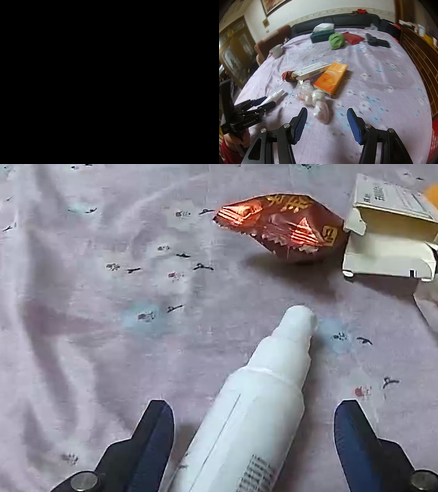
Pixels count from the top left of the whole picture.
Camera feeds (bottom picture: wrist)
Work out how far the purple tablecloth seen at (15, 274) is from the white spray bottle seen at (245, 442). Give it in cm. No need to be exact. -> 15
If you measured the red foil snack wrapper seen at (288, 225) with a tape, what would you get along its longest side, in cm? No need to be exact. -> 5
